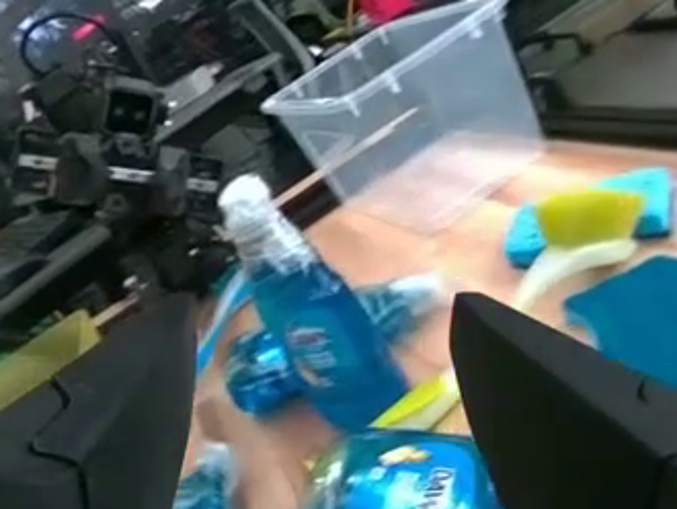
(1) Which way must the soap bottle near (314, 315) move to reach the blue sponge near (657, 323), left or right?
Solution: right
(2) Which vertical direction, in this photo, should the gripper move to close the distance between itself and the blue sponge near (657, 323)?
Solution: down
